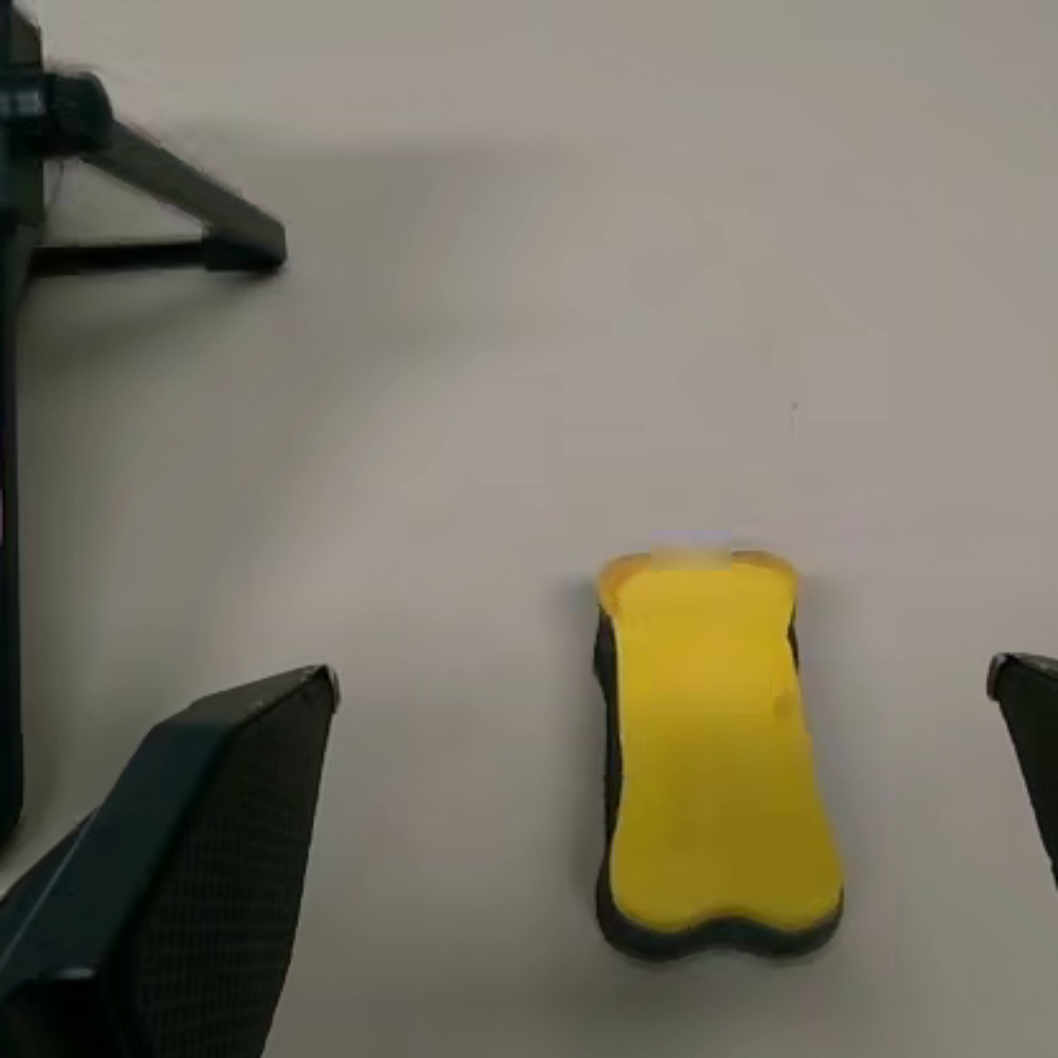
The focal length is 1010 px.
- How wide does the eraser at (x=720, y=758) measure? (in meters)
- Approximately 0.034 m
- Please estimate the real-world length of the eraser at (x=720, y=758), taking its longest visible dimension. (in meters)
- Approximately 0.069 m
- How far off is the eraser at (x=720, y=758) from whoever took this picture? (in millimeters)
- Approximately 163 mm
